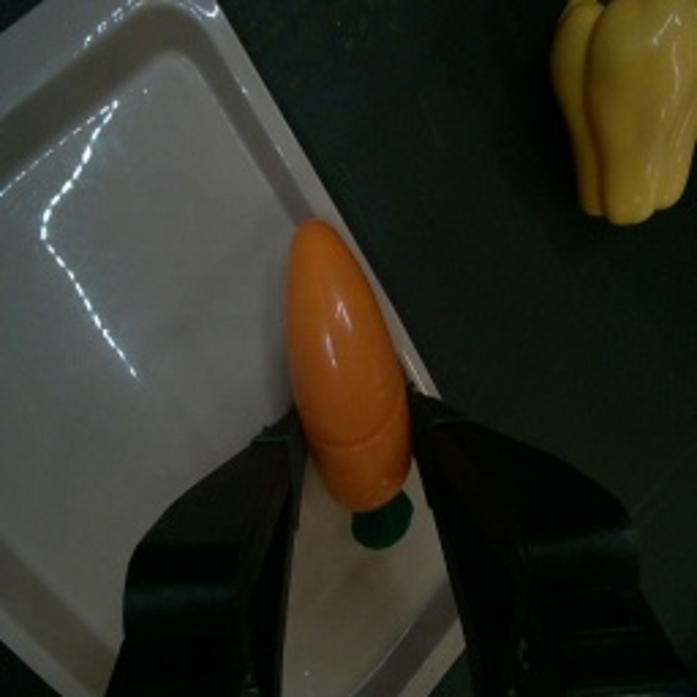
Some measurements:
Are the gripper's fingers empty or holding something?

The gripper's fingers are holding something between them.

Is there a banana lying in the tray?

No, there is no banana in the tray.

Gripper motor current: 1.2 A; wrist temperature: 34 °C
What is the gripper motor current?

The gripper motor current is 1.2 A.

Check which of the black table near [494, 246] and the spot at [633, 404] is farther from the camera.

That would be the spot at [633, 404].

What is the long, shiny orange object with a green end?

A toy carrot

